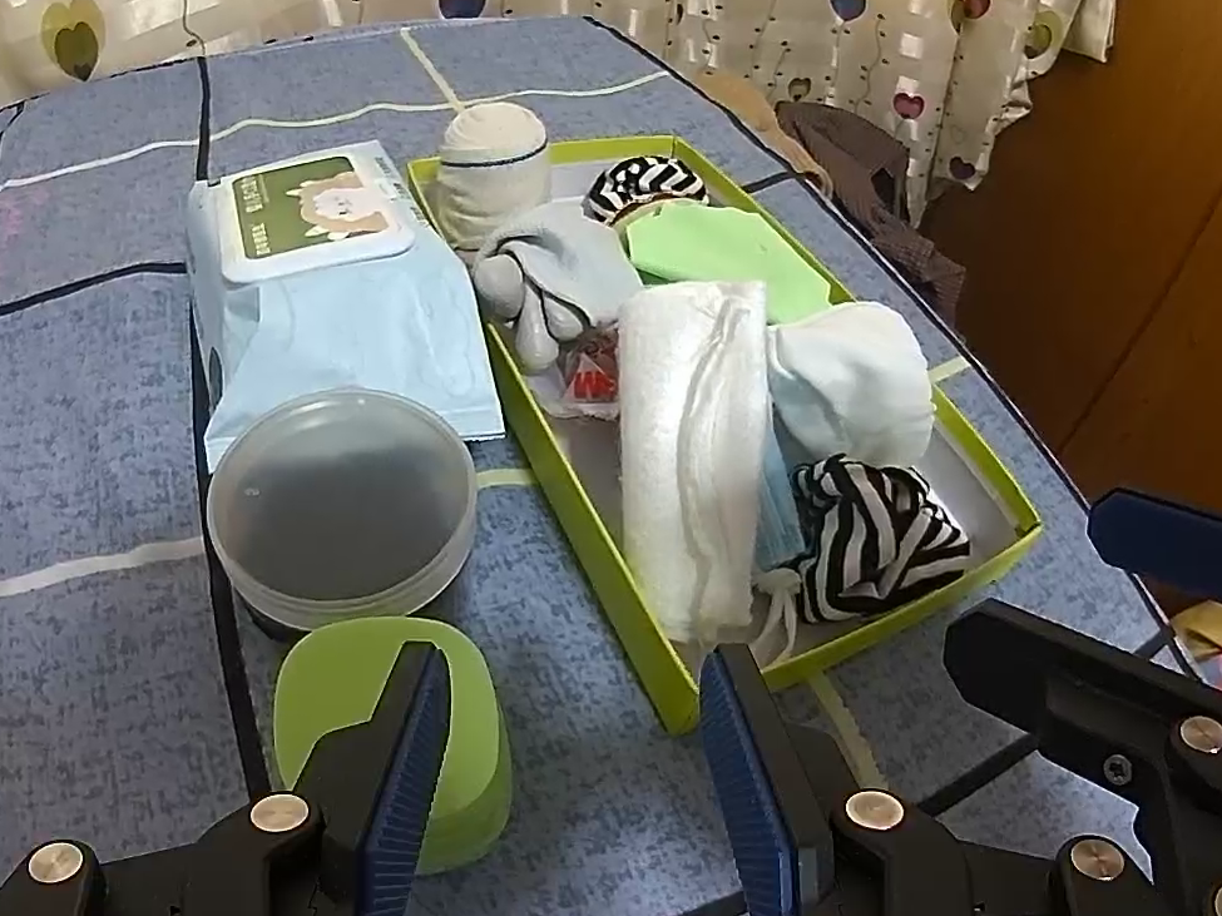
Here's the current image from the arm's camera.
**How do the green cloth near [681, 241] and the black-and-white striped cloth near [882, 535] compare, which is closer to the camera?**
black-and-white striped cloth

**How wide is the white towel near [694, 343] where the fingers would close on it? Answer in metres.**
0.040

**How long is the white towel near [694, 343], measured along its longest visible side? Answer in metres.**
0.104

**Estimate the distance that separates the white towel near [694, 343] and the black-and-white striped cloth near [882, 535]. Answer in metres.**
0.081

